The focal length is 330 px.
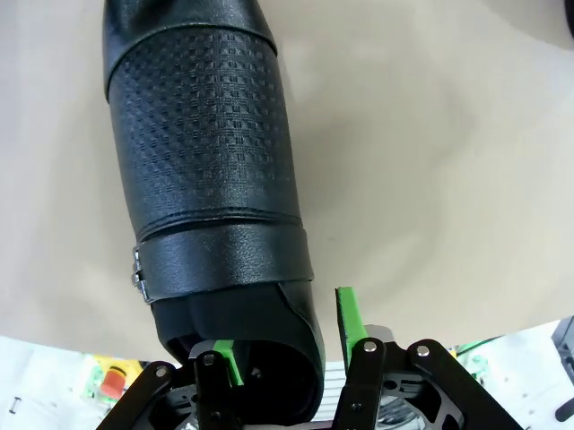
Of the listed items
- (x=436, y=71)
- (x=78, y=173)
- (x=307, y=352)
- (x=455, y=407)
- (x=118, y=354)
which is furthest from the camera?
(x=118, y=354)

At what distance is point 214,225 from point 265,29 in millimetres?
85

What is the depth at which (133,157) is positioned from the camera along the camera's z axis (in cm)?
11.6

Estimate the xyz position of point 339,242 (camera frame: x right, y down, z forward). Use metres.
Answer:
(0.032, 0.014, 0.205)

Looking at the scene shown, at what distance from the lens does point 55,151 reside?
0.169 m

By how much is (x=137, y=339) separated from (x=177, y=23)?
0.847 ft

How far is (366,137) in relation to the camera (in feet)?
0.560

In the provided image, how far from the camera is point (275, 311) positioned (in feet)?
0.370

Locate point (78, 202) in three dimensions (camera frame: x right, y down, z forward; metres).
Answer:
(-0.143, -0.012, 0.188)

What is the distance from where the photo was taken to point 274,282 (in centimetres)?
11.5

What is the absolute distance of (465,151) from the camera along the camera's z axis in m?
0.174

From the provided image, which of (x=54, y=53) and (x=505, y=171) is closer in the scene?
(x=54, y=53)

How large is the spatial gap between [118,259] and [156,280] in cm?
12.2

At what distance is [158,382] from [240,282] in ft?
0.147

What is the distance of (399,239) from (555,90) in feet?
0.498

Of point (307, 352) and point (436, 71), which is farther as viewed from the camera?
point (436, 71)

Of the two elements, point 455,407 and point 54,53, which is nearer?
point 455,407

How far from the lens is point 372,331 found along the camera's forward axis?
11.8 cm

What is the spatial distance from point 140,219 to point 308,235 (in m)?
0.110

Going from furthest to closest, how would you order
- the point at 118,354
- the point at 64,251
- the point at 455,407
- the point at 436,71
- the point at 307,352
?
the point at 118,354, the point at 64,251, the point at 436,71, the point at 307,352, the point at 455,407

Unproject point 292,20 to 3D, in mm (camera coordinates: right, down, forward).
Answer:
(2, -98, 139)

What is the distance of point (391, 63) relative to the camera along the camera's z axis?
15.0cm

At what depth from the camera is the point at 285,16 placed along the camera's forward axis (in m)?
0.138
